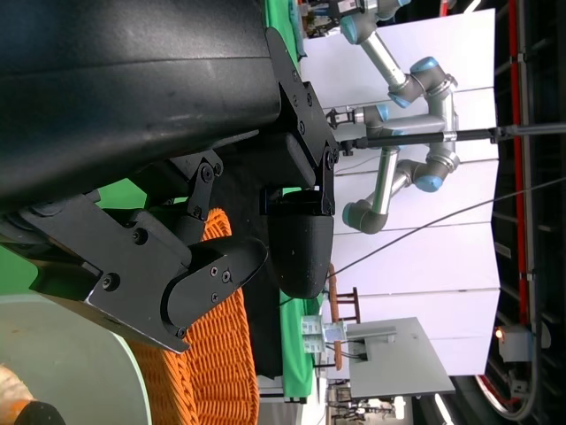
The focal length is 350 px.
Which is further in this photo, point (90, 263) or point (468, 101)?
point (468, 101)

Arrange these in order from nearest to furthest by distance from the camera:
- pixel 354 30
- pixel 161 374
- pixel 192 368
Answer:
pixel 161 374 < pixel 192 368 < pixel 354 30

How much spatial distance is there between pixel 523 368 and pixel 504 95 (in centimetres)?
342.3

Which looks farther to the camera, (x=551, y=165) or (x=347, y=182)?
(x=551, y=165)

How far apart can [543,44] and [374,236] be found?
2860 millimetres

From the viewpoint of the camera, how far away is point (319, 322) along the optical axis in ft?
3.147

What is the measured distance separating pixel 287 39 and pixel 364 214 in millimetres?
765

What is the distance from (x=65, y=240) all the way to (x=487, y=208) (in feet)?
7.156

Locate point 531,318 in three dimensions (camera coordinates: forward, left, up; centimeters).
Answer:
(387.1, -276.1, -118.9)

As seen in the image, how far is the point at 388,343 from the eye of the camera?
4.687ft

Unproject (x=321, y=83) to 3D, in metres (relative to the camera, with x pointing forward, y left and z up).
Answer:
(1.840, -0.173, 0.692)

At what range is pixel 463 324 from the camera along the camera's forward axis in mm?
2039

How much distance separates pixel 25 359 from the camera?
0.651 feet

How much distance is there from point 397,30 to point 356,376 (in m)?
1.613

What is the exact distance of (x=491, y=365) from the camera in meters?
4.821

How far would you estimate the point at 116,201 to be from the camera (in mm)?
357

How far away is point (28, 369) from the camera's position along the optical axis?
0.201m

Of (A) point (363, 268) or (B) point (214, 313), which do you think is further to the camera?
(A) point (363, 268)

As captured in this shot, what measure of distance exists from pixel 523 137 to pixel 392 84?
288.1 centimetres

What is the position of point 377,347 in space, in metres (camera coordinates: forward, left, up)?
(1.415, -0.363, -0.551)

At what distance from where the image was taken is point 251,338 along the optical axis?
92.9cm

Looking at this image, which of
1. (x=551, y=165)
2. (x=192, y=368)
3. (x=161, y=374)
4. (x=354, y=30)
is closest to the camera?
(x=161, y=374)

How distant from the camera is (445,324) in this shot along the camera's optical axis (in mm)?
2054
